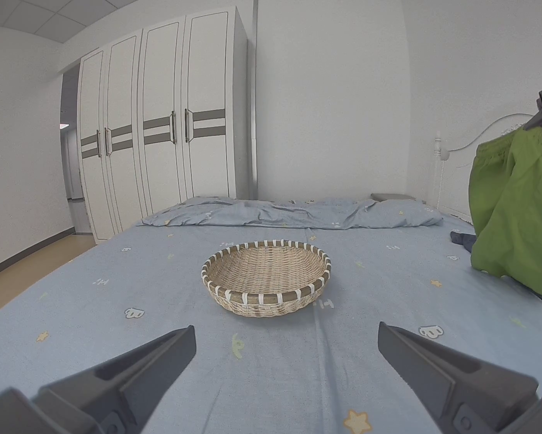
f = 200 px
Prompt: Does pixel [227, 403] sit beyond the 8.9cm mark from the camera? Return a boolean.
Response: True

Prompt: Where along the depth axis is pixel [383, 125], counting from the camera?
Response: Approximately 169cm.

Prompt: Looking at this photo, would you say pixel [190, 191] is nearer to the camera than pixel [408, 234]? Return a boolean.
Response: False

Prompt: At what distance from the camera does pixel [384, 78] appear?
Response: About 156cm.

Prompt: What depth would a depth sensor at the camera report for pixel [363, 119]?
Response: Roughly 170cm.

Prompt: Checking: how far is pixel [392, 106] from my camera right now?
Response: Around 163cm.

